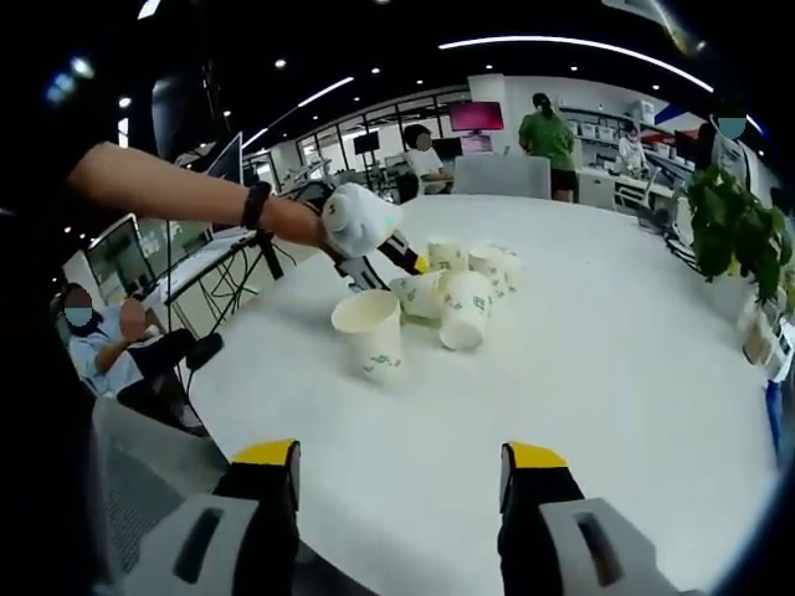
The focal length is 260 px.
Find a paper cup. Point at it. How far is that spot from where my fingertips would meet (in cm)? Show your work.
Where the fingertips would meet: at (420, 425), depth ≈ 12.8 cm
Paper cup: at (368, 316), depth ≈ 28.5 cm
Ahead = object depth − fingertip depth = 28.5 − 12.8 = 15.7 cm
Right of the fingertips ≈ -4.5 cm
Down from the fingertips ≈ -5.9 cm
Distance = √(ahead² + right² + down²) = √(15.7² + (-4.5)² + (-5.9)²) = 17.4 cm
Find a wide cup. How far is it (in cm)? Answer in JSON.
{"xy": [487, 260], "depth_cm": 32.7}
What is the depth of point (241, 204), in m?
0.248
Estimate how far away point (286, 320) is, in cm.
45.5
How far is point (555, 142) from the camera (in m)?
1.500
